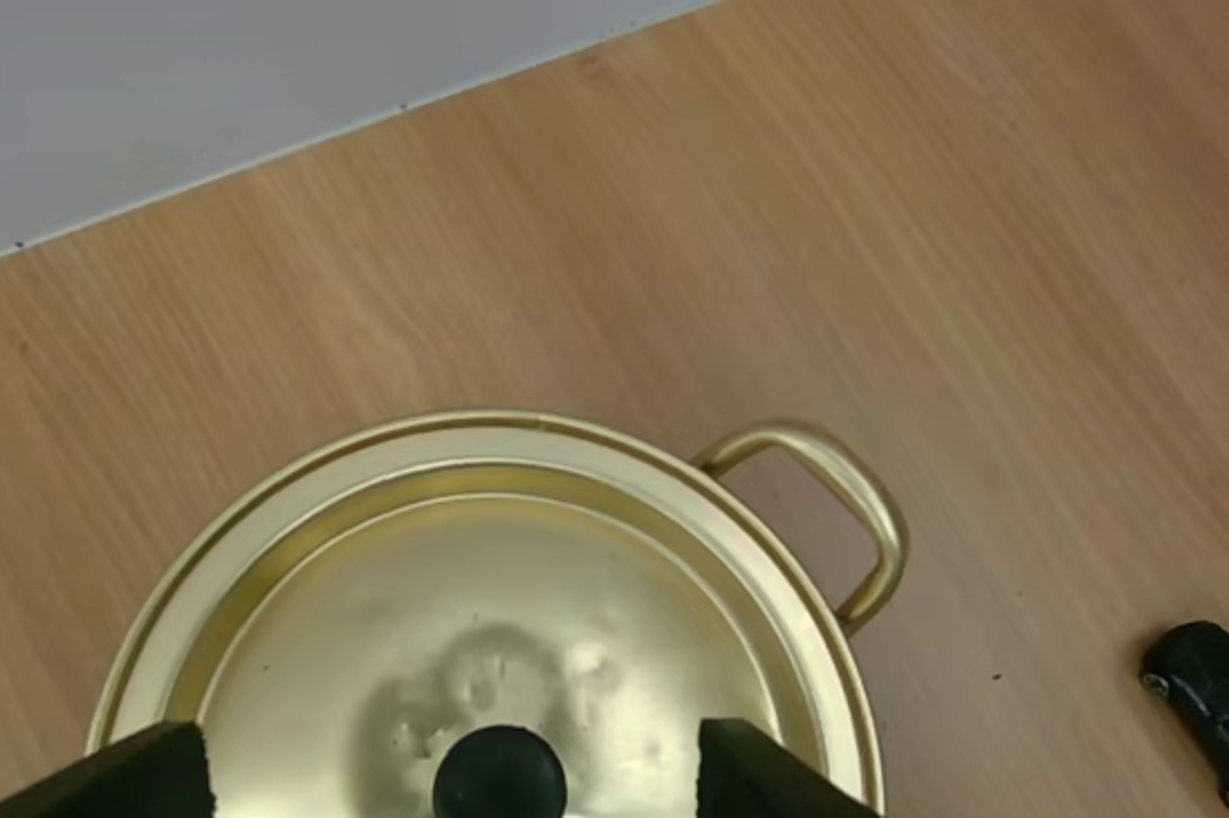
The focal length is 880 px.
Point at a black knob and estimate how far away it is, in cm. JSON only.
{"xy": [501, 794], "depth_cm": 16.0}
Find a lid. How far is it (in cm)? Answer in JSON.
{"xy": [451, 644], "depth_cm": 19.2}
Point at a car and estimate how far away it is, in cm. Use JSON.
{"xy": [1194, 666], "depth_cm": 27.0}
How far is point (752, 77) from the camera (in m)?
0.329
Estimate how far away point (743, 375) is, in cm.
29.7
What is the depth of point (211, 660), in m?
0.188
